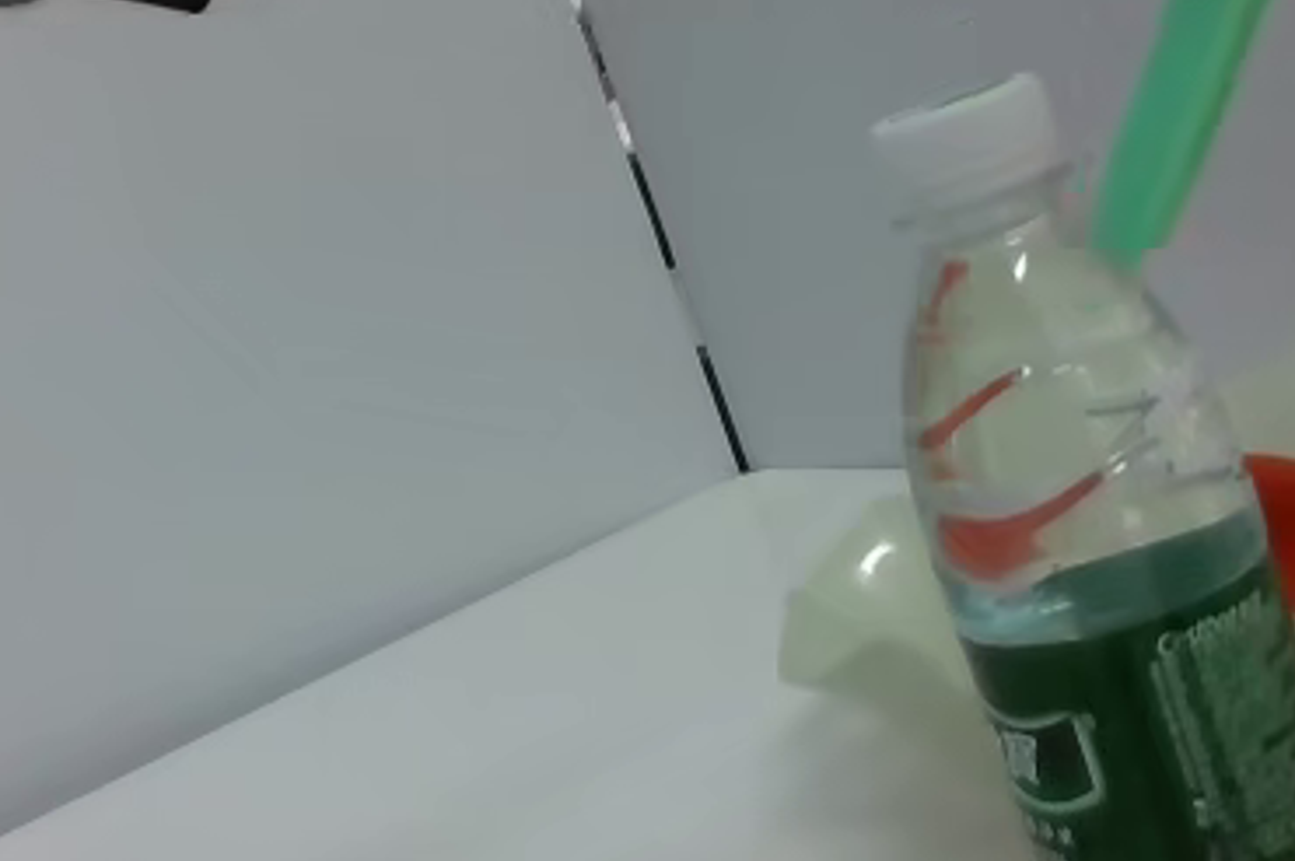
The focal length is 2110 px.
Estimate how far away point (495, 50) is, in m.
0.928
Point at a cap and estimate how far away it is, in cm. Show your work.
Pixel: (981, 145)
Opposite edges: (892, 173), (1051, 121)
Size in the image = sqrt((1051 - 892)**2 + (173 - 121)**2) = 167 px
Actual size ~ 2.9 cm
Distance = focal length * actual size / size in the image = 2110 * 2.9 / 167 = 36.6 cm
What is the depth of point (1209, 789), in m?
0.380
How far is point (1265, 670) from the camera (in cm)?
38.0
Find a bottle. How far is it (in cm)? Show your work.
Pixel: (1090, 505)
Opposite edges: (952, 615), (1261, 512)
Size in the image = sqrt((1261 - 952)**2 + (615 - 512)**2) = 326 px
Actual size ~ 5.8 cm
Distance = focal length * actual size / size in the image = 2110 * 5.8 / 326 = 37.5 cm
